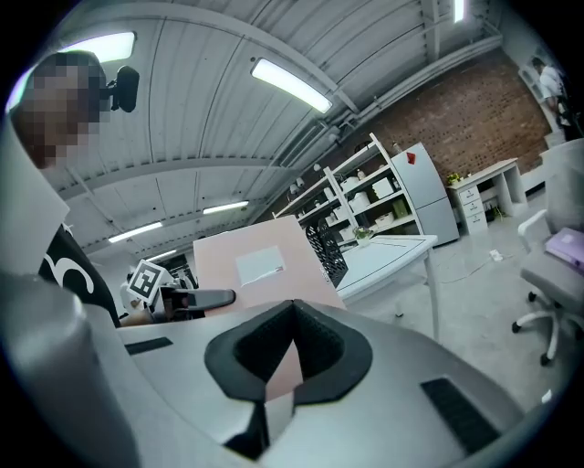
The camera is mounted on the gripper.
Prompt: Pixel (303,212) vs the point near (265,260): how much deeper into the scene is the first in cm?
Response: 303 cm

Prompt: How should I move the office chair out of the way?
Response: Roll it slowly by the backrest so the item on the seat doesn't slide off.

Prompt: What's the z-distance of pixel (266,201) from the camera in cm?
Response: 494 cm

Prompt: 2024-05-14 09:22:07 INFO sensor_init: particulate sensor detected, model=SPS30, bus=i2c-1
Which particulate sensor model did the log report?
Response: SPS30

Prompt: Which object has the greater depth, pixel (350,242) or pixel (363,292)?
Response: Pixel (350,242)

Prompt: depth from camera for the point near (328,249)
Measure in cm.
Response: 62 cm

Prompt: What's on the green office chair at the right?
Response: The chair's grey, with a purple item on it.

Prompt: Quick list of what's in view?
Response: Gripper jaws, pink panel, white table, shelves, fridge, drawer desk, office chair, brick wall, ceiling lights, people.

